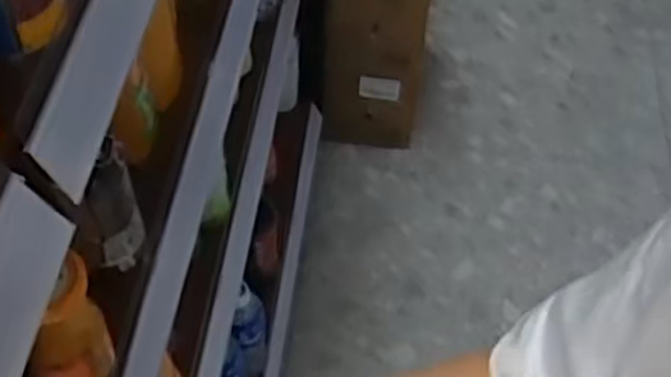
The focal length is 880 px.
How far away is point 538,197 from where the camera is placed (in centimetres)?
174.7

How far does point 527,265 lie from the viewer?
1630 mm

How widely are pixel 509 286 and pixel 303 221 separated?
0.405 meters

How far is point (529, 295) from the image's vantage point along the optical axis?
1.565 meters

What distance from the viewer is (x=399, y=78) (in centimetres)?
167.4

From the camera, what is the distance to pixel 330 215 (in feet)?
5.593

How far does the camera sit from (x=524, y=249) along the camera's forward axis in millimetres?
1714

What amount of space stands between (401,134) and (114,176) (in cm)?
119.8

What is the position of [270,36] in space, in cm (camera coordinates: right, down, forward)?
(-10.1, -24.0, 138.2)

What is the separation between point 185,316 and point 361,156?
73.2 centimetres

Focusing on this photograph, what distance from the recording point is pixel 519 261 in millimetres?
1698

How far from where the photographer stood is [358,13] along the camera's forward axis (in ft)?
5.153

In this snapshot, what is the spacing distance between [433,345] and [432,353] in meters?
0.030

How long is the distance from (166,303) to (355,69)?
706 millimetres

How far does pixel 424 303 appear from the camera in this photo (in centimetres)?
164.1

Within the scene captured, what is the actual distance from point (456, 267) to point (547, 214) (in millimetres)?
223

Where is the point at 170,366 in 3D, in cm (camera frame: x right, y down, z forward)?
(-17.1, 18.5, 93.1)

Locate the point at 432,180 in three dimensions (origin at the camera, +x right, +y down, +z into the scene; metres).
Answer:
(0.196, -0.016, 1.750)
